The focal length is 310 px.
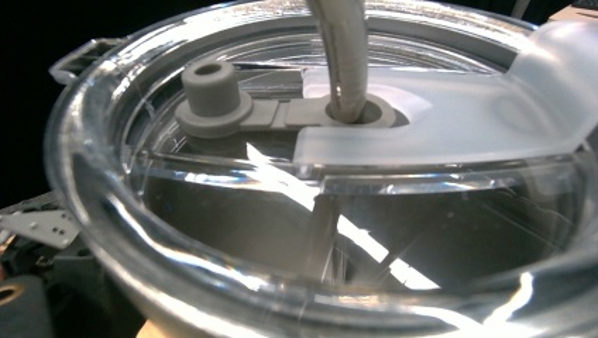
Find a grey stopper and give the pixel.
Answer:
[212, 88]

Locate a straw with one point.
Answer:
(346, 57)

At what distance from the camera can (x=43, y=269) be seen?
1.155 feet
